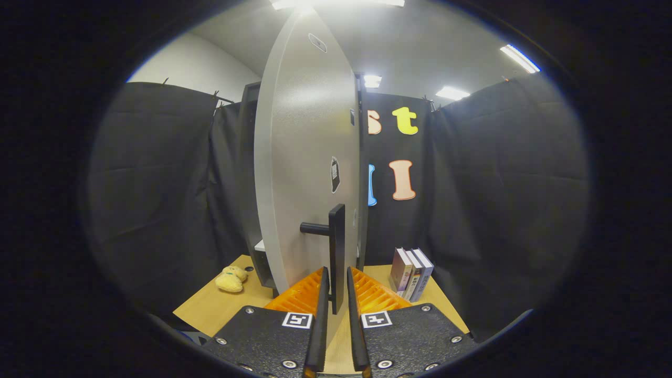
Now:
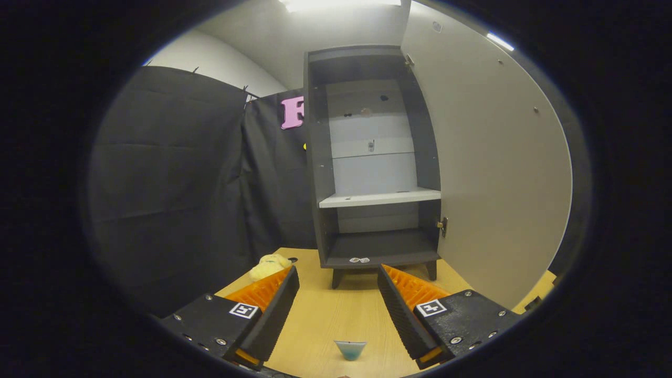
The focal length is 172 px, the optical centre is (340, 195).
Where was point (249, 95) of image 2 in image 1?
[219, 100]
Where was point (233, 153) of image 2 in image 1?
[200, 165]
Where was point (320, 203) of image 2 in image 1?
[255, 246]
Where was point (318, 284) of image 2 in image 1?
[263, 293]
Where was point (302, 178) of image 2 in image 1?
hidden
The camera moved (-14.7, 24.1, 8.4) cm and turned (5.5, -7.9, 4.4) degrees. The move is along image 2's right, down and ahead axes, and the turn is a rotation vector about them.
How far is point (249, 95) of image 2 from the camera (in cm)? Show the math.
In image 1: (219, 100)
Lens distortion: too large to triangulate
Estimated depth ≈ 113.1 cm
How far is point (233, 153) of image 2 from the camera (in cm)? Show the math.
In image 1: (200, 165)
Lens distortion: too large to triangulate
Estimated depth ≈ 95.2 cm
